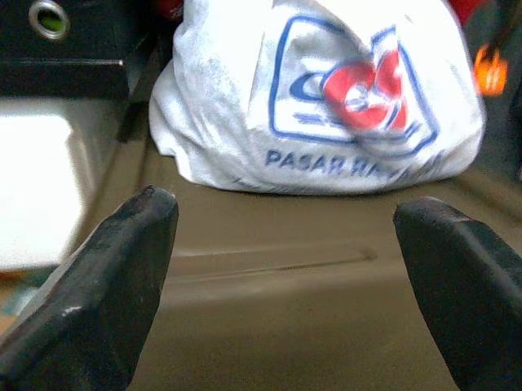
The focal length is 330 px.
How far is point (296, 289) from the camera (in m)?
0.201
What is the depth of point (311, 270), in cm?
21.0
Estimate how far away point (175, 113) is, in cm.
33.0
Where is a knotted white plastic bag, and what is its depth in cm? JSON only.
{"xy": [327, 107], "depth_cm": 27.4}
